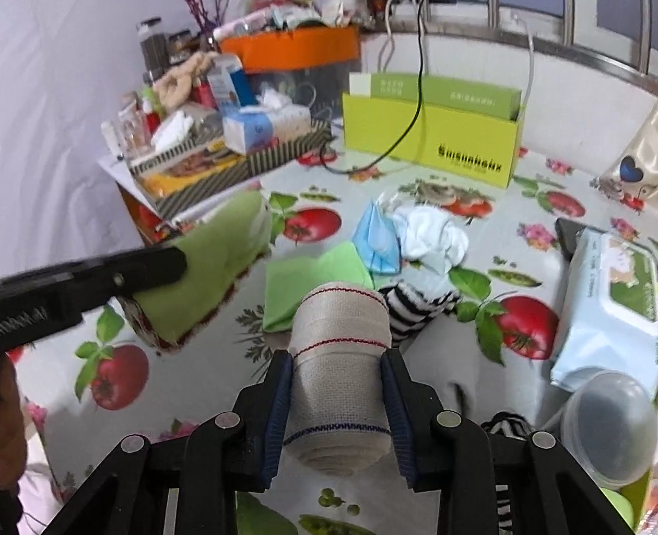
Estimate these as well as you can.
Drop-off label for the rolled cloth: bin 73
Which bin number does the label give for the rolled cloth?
The label says the rolled cloth goes in bin 73.
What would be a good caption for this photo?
A black gripper reaches around a rolled beige cloth on a cluttered table with a fruit-patterned cover.
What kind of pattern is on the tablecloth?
Red fruit, green leaves and flowers
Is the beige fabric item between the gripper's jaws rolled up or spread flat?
Rolled up
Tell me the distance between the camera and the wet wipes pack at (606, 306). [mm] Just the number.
154
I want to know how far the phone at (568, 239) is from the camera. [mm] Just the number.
282
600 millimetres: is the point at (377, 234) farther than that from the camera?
no
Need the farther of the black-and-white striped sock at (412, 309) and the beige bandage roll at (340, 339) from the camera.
black-and-white striped sock
